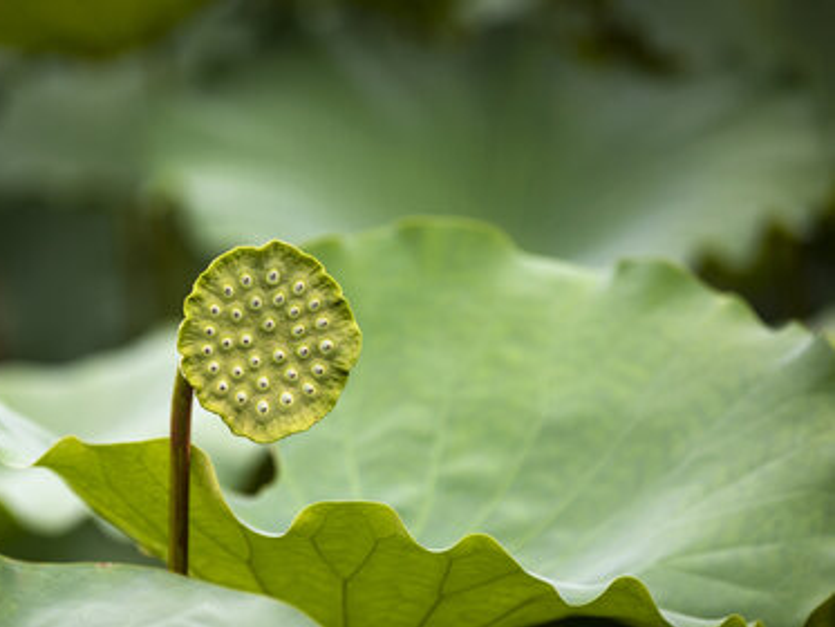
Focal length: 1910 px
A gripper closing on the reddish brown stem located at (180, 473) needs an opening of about 0.010 metres.
